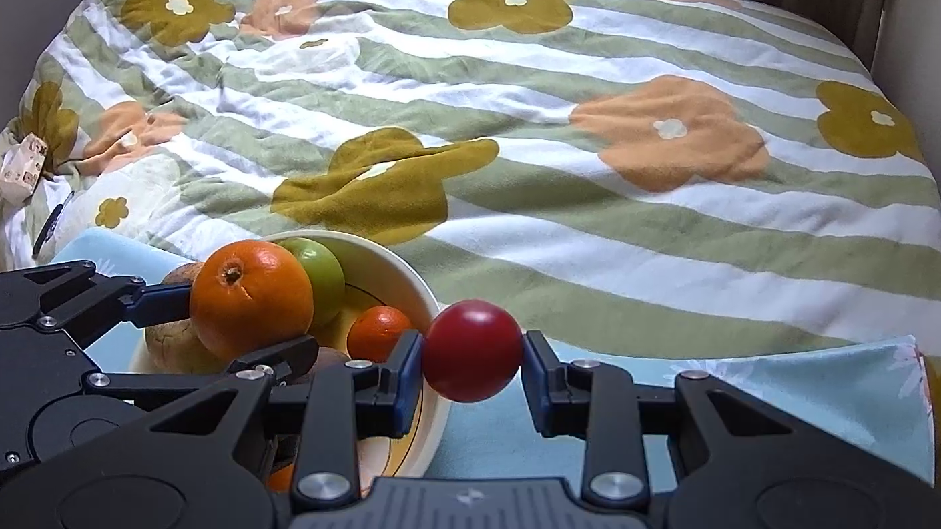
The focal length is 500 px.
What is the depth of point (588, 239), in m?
0.550
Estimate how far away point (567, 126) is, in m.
0.692
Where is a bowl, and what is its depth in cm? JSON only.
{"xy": [375, 275], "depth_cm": 28.6}
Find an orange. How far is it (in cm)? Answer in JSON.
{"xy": [253, 297], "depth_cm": 18.7}
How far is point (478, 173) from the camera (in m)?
0.607
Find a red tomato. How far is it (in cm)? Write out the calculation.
Position in the image: (471, 354)
Opposite edges: (472, 299), (472, 402)
Size in the image = 402 - 299 = 103 px
True size ≈ 2.9 cm
Distance = focal length · true size / size in the image = 500 · 2.9 / 103 = 14.1 cm
